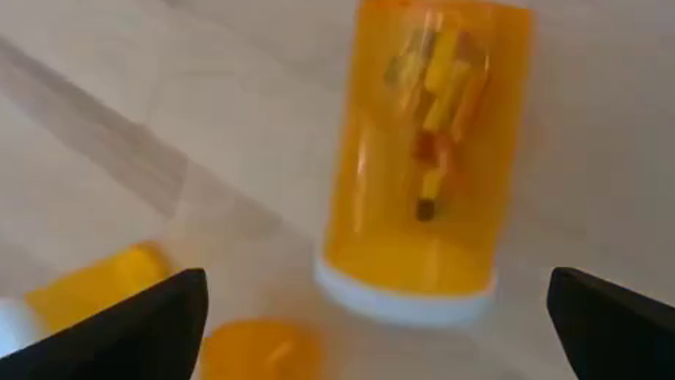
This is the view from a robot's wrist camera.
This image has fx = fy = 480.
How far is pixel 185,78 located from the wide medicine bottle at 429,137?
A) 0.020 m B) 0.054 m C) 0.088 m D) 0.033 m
C

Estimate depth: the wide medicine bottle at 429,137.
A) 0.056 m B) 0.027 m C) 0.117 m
C

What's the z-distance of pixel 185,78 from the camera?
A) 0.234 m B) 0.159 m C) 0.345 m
B

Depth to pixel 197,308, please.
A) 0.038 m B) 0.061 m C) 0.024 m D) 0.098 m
D

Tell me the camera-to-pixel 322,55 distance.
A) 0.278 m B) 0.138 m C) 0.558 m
B

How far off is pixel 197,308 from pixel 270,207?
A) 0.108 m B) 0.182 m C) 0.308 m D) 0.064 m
D

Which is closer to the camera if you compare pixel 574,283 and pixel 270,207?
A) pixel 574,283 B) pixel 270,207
A

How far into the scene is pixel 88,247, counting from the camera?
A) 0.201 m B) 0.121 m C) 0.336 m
A

